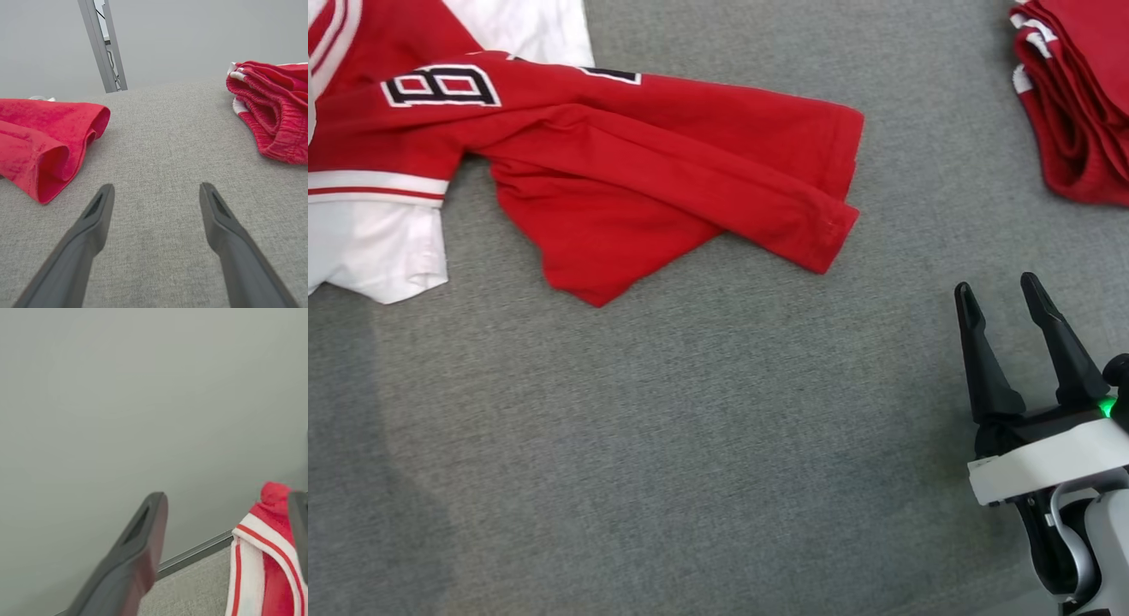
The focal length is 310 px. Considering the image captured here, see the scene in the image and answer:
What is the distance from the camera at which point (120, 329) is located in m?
0.341

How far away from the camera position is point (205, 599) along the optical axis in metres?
0.206

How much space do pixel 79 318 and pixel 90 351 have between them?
3.2 centimetres

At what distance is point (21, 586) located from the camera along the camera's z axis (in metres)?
0.511

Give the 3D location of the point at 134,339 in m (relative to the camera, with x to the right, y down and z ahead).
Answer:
(-0.019, -0.130, 0.347)

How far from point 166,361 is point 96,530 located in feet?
0.863

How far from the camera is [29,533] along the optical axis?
466mm

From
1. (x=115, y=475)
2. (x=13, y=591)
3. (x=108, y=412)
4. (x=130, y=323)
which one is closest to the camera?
(x=130, y=323)

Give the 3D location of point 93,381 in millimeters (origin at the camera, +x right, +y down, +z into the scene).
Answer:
(-63, -87, 368)

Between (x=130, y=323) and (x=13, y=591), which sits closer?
(x=130, y=323)

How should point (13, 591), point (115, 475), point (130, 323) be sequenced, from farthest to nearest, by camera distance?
point (13, 591) → point (115, 475) → point (130, 323)

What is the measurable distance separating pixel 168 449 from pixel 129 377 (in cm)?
10.4

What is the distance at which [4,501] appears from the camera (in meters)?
0.437

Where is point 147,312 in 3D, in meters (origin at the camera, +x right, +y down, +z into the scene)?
(-0.006, -0.154, 0.333)

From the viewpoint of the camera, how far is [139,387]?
0.374 meters

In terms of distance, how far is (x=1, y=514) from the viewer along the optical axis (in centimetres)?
44.4

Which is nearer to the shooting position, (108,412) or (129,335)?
(129,335)

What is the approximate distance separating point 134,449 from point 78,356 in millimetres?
124

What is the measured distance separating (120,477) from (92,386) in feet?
0.408

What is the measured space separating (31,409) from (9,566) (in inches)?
9.73

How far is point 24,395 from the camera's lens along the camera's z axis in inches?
14.56

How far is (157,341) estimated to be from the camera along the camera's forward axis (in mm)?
349

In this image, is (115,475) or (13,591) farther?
(13,591)
